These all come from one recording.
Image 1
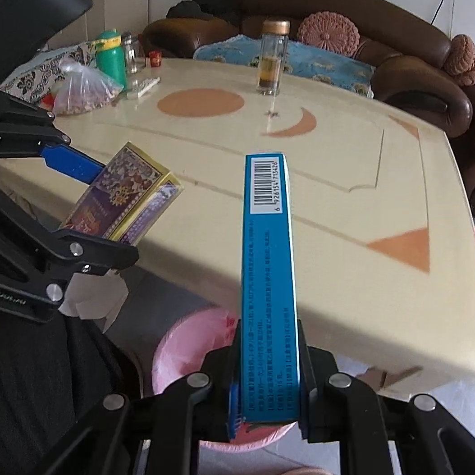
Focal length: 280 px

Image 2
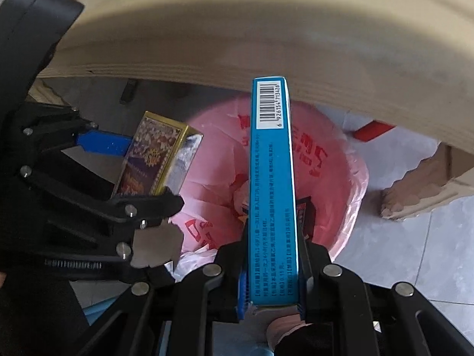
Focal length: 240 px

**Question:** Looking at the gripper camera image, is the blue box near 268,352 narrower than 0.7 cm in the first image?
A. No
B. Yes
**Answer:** A

